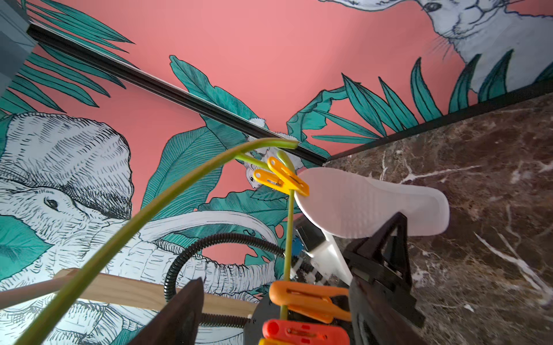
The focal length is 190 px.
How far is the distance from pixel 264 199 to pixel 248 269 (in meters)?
0.227

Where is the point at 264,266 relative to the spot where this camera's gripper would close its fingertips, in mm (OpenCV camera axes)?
(-33, 240, 579)

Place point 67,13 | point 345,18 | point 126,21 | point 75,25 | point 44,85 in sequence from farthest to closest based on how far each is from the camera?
point 44,85, point 75,25, point 67,13, point 126,21, point 345,18

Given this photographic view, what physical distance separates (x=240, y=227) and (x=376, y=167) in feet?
1.477

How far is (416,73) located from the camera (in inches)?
12.13

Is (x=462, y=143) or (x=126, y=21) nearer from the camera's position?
(x=462, y=143)

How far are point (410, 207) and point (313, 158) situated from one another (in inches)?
19.69

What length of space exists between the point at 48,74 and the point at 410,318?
37.16 inches

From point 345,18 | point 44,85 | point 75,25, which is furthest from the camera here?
point 44,85

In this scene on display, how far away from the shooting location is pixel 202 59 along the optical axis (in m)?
0.460

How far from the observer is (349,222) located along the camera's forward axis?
0.217 meters

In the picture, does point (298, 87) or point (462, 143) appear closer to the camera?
point (462, 143)

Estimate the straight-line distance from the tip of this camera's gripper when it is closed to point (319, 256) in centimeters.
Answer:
11.5

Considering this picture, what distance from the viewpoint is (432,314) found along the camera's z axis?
0.265 meters

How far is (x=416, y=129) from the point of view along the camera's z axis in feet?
1.349

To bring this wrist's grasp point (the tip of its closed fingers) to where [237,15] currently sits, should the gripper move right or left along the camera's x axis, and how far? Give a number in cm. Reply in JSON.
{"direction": "left", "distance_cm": 6.2}

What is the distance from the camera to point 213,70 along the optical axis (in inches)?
19.02

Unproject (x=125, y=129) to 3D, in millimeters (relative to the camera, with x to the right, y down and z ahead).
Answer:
(-452, -137, 589)

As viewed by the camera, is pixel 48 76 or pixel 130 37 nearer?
pixel 130 37

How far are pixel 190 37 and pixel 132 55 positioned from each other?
0.249 m

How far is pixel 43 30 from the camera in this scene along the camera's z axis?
537 millimetres

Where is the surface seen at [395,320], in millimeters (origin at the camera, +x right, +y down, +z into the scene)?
(42, 46, 66)

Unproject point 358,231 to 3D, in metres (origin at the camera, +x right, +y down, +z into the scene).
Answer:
(0.096, 0.057, 0.218)

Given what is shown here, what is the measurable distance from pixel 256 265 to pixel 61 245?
0.545 metres

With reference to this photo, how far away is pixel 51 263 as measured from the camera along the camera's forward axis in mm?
511

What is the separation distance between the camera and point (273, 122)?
2.054 feet

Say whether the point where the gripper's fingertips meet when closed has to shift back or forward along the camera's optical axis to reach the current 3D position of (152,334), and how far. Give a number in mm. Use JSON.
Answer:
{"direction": "back", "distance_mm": 34}
